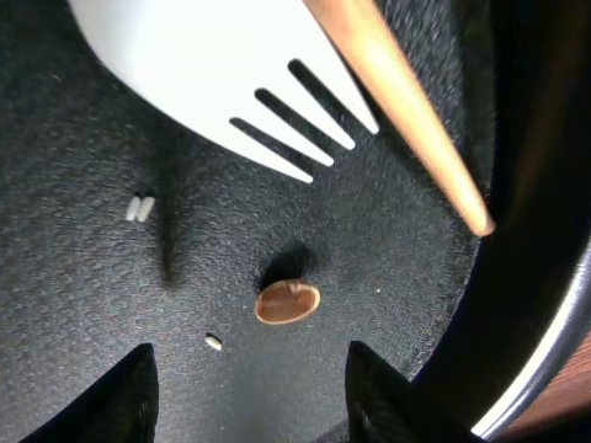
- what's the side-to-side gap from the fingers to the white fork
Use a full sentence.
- The TCP must translate sideways to align with the white fork, by 0.008m left.
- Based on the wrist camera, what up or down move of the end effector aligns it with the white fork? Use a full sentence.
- The gripper's vertical error to the white fork, expressed in its own frame, is 0.069m up.
